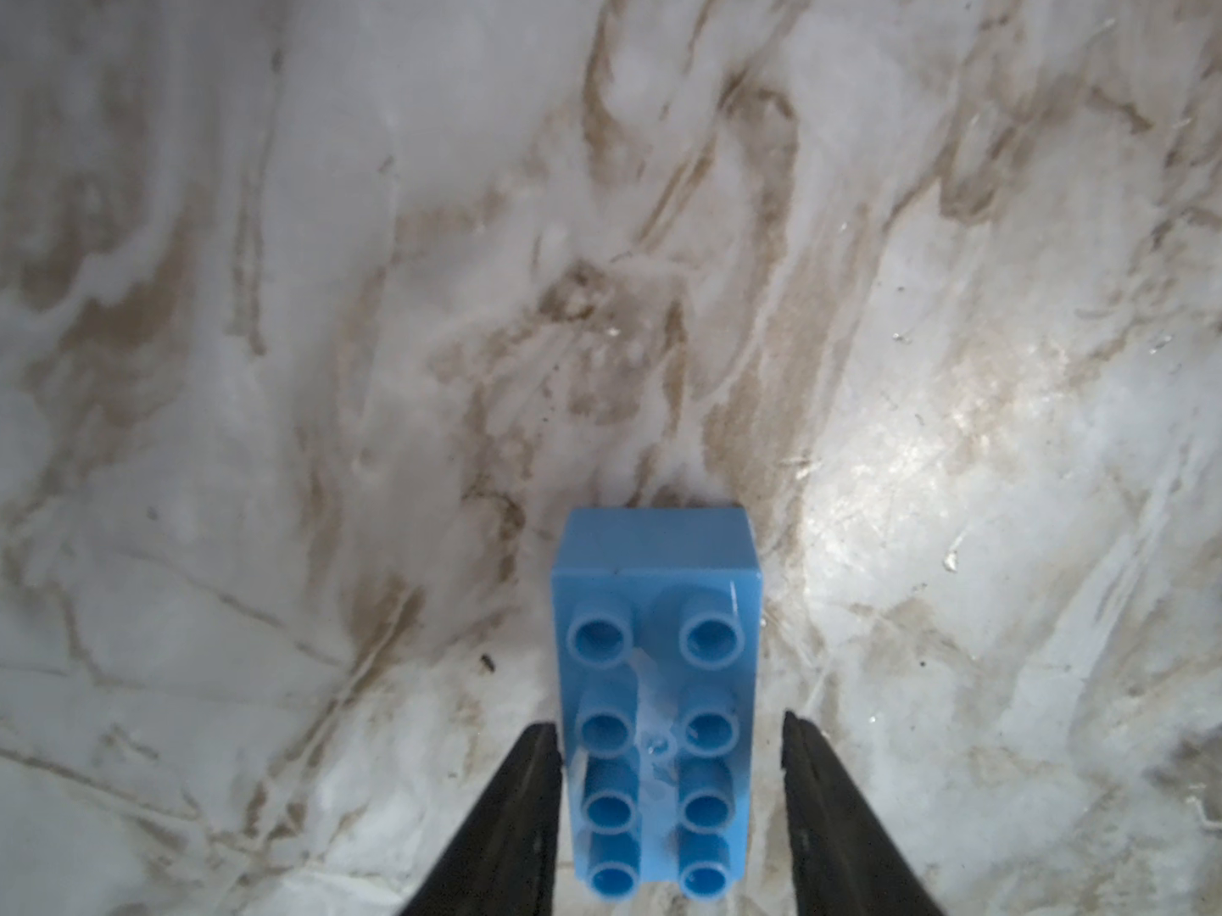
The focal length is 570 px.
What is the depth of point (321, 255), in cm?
8.7
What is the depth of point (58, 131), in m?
0.081
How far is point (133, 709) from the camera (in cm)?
11.6
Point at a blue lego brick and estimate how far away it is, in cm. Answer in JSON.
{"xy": [659, 578], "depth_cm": 8.4}
